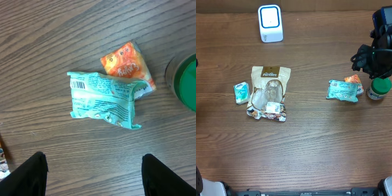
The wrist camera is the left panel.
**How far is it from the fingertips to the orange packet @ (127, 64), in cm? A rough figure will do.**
About 17 cm.

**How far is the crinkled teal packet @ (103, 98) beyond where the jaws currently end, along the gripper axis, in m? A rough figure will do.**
Around 0.16 m forward.

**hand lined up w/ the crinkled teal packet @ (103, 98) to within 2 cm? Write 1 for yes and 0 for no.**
0

